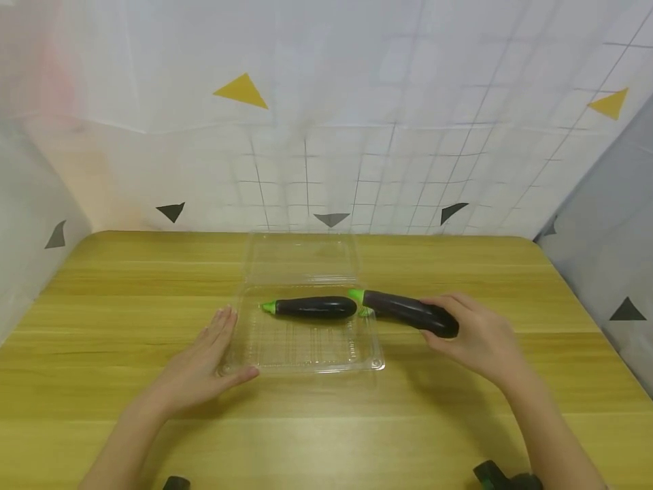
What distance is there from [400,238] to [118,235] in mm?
618

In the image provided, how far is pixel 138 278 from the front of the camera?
61.5 centimetres

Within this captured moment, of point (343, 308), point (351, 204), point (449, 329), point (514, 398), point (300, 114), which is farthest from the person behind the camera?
point (351, 204)

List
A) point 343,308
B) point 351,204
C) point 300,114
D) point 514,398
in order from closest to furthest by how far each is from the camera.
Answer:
point 514,398
point 300,114
point 343,308
point 351,204

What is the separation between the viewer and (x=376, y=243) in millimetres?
707

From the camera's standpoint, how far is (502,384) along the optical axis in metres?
0.350

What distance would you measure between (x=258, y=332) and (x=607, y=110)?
700 millimetres

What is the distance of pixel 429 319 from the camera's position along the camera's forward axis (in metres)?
0.427

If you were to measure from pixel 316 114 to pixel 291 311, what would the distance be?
14.26 inches

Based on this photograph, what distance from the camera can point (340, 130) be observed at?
52.7 centimetres

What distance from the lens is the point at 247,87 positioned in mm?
455

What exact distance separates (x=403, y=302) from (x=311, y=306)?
7.63 inches

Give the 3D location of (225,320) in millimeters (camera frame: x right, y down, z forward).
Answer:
(-150, 124, 482)

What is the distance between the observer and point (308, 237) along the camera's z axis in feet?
2.432

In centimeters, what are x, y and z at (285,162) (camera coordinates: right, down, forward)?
(-7.2, -16.1, 57.0)

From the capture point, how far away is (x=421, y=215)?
70.3 cm

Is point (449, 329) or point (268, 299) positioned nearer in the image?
point (449, 329)

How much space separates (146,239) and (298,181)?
1.194 feet

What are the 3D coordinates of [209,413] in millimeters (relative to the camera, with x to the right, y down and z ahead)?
(-161, 257, 443)

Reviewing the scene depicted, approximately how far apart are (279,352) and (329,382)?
93 millimetres

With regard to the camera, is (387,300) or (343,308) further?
(343,308)

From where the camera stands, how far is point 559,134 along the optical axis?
0.560 meters
